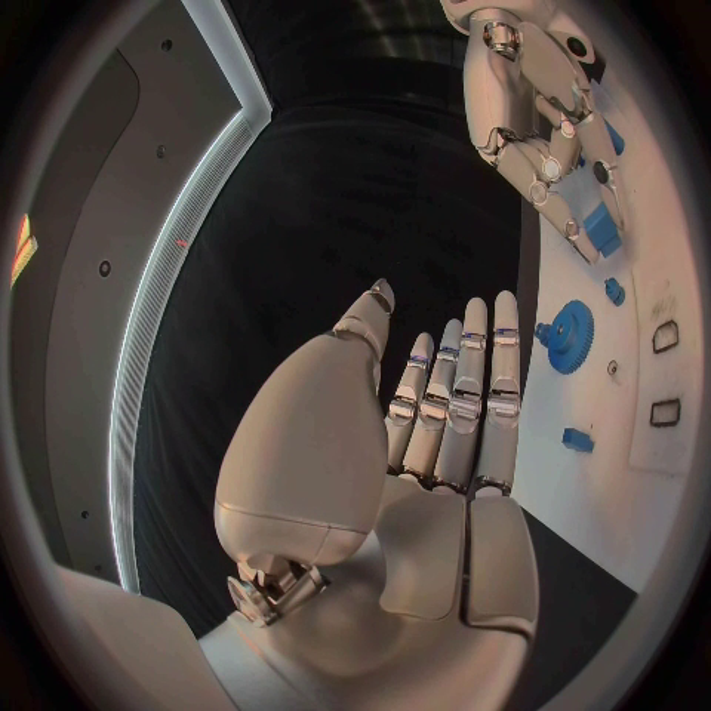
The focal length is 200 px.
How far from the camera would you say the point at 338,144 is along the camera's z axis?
2.523 feet

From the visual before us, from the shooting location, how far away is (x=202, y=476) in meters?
0.576

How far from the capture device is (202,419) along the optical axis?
0.622 m

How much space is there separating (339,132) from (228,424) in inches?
47.29

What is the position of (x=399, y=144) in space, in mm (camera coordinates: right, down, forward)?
(183, -760, 693)

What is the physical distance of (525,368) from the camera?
19.9 centimetres

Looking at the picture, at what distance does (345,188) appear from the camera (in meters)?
0.688

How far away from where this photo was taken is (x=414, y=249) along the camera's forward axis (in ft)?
1.892

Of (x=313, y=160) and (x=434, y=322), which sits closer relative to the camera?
(x=434, y=322)

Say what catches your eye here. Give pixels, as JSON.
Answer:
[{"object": "gear", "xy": [563, 334]}]

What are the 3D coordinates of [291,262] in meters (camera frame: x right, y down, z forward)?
(-0.242, -0.268, 0.665)

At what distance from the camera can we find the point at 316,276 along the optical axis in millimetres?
632

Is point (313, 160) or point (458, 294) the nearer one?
point (458, 294)

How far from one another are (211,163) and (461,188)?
4.711 feet

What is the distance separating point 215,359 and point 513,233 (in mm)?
1164

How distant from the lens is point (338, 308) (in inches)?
23.48

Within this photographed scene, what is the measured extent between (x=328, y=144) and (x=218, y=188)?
2.519ft
